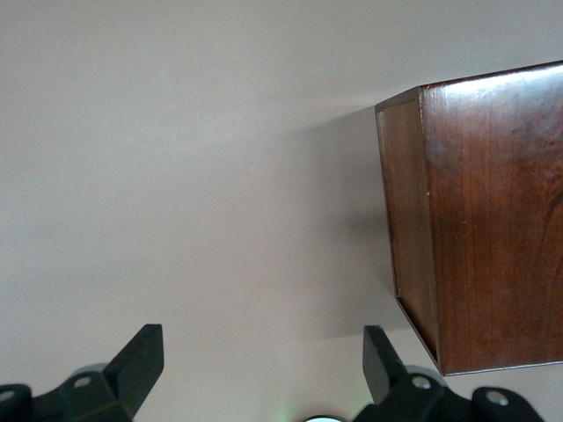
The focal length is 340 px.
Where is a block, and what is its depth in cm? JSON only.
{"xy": [471, 145], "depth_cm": 35.6}
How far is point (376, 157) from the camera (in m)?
0.571
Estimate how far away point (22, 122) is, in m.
0.586
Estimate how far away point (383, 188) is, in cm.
57.9
